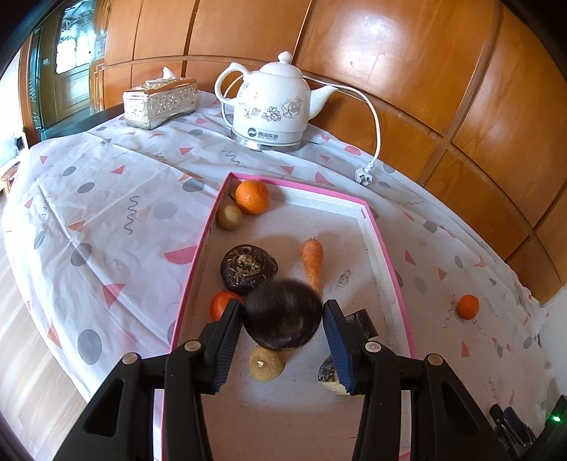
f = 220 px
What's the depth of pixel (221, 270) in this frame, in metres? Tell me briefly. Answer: From the viewpoint of this photo, pixel (221, 270) is 0.18 m away.
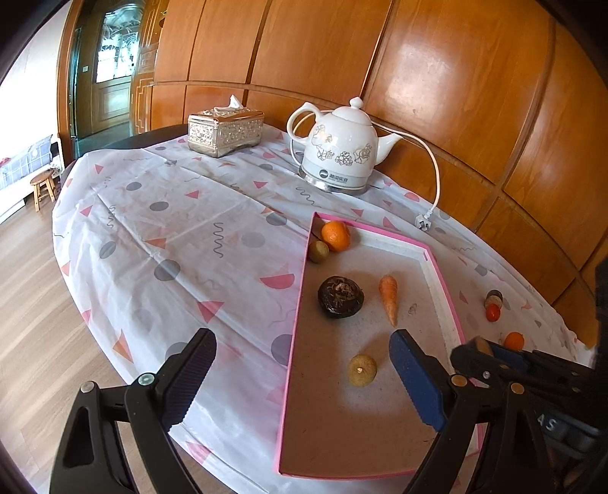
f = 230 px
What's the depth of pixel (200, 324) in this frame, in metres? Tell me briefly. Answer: From the viewpoint of this photo, pixel (200, 324) is 0.19 m away.
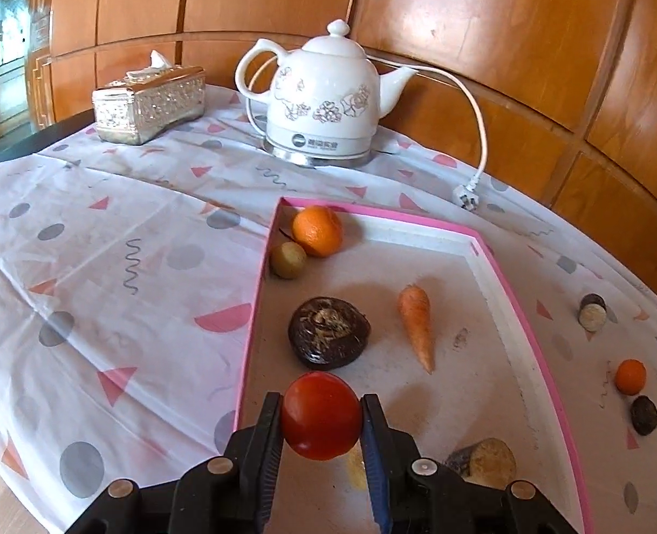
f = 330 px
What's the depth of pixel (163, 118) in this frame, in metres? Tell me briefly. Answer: From the viewpoint of this photo, pixel (163, 118) is 0.44 m away.
